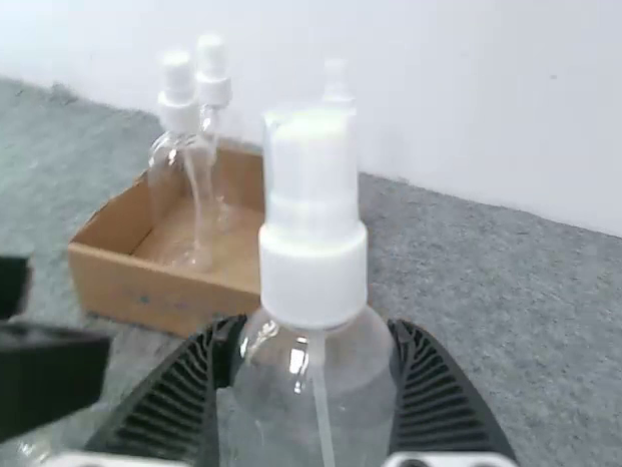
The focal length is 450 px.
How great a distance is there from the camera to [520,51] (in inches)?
15.19

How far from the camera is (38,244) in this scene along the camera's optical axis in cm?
33.3

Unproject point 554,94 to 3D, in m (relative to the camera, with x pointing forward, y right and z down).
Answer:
(0.394, 0.213, -0.121)

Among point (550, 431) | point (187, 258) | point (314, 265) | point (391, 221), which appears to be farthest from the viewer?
point (391, 221)

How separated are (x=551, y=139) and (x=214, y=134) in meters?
0.303

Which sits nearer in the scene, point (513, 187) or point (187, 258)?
point (187, 258)

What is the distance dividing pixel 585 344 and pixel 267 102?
36.4 centimetres

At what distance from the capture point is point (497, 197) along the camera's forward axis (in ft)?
1.500

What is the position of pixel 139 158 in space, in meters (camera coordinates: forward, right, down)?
(0.451, -0.169, -0.074)

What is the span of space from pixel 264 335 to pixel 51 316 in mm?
231

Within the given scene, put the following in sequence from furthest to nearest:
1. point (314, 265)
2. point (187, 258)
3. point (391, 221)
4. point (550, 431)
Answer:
1. point (391, 221)
2. point (187, 258)
3. point (550, 431)
4. point (314, 265)

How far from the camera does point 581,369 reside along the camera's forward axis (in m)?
0.294

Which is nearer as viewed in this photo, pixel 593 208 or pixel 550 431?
pixel 550 431

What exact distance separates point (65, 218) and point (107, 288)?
4.95 inches

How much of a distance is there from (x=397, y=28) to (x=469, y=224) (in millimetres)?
190

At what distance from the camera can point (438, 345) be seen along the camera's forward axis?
0.110 metres

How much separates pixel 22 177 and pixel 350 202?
1.323ft

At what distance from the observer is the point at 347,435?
0.112 metres

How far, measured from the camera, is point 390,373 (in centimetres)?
11.2

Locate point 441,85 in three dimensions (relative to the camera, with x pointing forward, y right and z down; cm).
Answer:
(42.1, 12.1, -13.8)

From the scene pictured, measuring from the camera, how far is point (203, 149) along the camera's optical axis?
0.291 metres

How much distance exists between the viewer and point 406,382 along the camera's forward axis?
0.100 m

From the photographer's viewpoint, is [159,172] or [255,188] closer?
[159,172]
